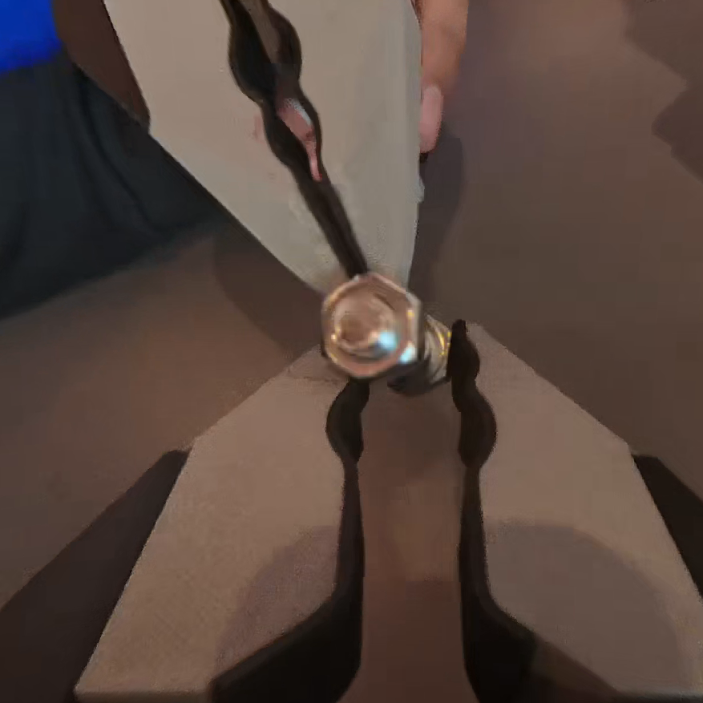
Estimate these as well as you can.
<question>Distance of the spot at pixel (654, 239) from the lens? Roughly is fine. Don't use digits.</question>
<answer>Eighteen centimetres.</answer>
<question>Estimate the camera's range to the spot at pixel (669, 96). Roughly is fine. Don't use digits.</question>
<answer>Twenty-one centimetres.</answer>
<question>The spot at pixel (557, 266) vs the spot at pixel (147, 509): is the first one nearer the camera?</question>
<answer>No.</answer>
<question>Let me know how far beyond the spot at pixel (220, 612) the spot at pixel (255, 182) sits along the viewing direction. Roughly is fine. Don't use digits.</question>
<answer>Six centimetres.</answer>
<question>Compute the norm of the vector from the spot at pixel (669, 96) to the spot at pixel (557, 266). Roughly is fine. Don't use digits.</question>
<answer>Seven centimetres.</answer>
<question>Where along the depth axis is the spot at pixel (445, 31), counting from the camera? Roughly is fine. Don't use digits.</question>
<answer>Nineteen centimetres.</answer>
